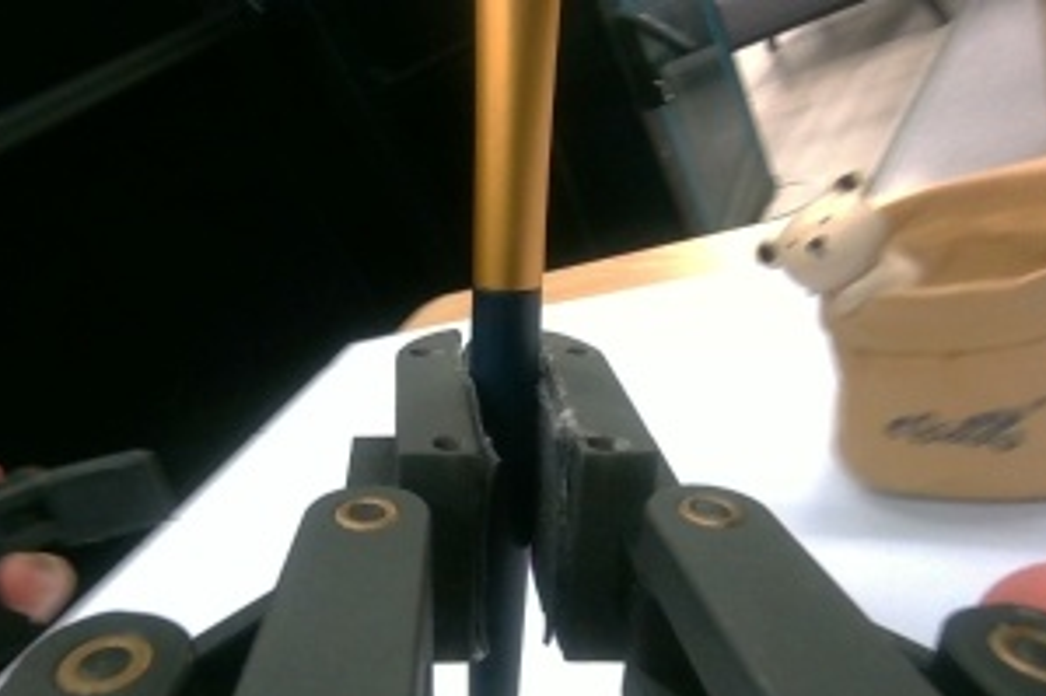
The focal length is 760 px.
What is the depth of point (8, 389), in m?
1.064
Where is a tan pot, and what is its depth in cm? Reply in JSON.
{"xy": [995, 354], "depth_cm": 19.5}
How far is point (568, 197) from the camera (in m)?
1.456
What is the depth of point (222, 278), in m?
1.321
